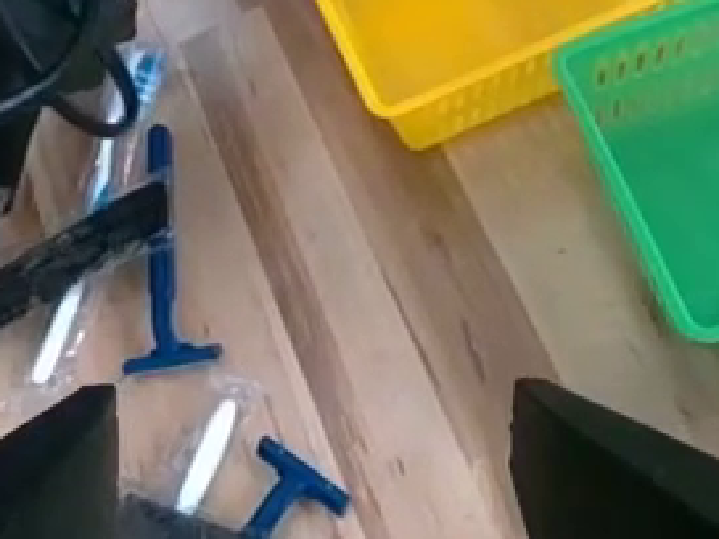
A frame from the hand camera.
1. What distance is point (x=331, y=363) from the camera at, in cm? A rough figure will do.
34 cm
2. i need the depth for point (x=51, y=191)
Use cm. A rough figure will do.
39 cm
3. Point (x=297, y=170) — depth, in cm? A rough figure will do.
37 cm
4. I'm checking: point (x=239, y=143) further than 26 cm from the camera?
Yes
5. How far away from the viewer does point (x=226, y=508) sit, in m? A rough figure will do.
0.32 m
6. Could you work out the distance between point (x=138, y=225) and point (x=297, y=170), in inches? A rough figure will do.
3 in
